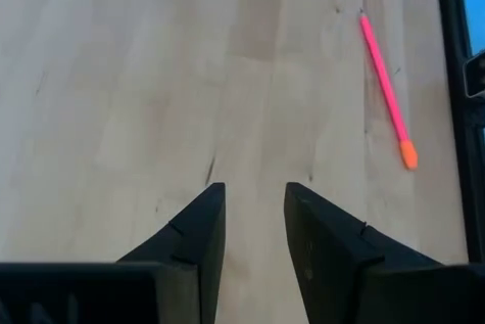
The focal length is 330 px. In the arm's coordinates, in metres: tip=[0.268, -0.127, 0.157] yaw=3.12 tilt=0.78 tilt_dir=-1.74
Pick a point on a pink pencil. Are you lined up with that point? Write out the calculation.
Pink pencil: pixel (408, 152)
Spot straight below the gripper: (207, 257)
Offset right in the image: about 0.186 m
Offset up in the image: about 0.094 m
Image right, in the arm's axes = (cos(yaw), sin(yaw)) = (cos(3.12), sin(3.12)) = (-1.000, 0.022)
Image up, in the arm's axes = (-sin(yaw), cos(yaw)) = (-0.022, -1.000)
Move = offset right * image right + offset up * image up = 0.186 * (-1.000, 0.022) + 0.094 * (-0.022, -1.000) = (-0.188, -0.090) m
New position = tip + move = (0.268, -0.127) + (-0.188, -0.090) = (0.080, -0.217) m
Length of the move = sqrt((-0.188)^2 + (-0.090)^2) = 0.208 m
Lined up (within 0.02 m)? 0.208 >= 0.02, so no
